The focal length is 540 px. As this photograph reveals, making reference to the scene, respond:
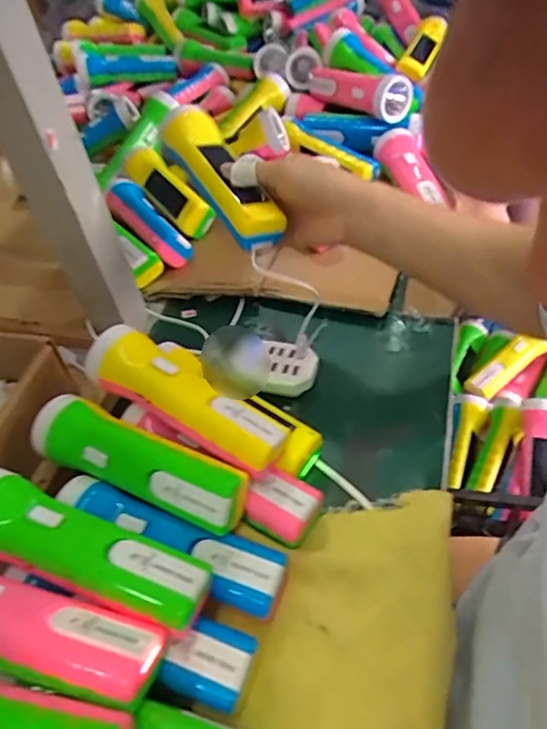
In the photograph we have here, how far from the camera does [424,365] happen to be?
491 millimetres

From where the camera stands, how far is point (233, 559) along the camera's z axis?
347 mm

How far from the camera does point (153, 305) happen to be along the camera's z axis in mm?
574

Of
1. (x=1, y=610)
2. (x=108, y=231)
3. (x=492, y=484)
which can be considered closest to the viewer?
(x=1, y=610)

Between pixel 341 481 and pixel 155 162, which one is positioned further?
pixel 155 162

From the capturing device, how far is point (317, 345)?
0.509 meters

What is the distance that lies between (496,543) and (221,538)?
0.316m

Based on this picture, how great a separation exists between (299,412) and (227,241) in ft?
0.990

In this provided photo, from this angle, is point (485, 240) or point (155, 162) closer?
point (485, 240)

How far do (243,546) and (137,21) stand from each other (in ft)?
3.049

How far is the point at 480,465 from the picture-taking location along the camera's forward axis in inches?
27.93

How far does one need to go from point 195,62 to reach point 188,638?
88.7 cm

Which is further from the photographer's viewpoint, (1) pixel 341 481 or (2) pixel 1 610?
(1) pixel 341 481

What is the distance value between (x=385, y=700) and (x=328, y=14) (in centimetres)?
96.7

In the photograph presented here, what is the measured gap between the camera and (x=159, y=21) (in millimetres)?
924

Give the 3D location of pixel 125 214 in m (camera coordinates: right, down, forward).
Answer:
(-0.161, -0.164, 0.586)

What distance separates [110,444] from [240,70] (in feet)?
2.411

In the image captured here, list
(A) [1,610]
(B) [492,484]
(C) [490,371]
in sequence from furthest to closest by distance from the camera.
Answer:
(C) [490,371] → (B) [492,484] → (A) [1,610]

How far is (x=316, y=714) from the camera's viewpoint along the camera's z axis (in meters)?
0.315

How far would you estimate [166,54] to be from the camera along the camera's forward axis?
3.011ft

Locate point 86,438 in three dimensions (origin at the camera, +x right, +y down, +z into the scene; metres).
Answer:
(-0.133, 0.053, 0.383)

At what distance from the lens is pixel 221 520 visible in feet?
1.127

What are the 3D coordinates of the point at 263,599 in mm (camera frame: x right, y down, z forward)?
(-6, 146, 335)
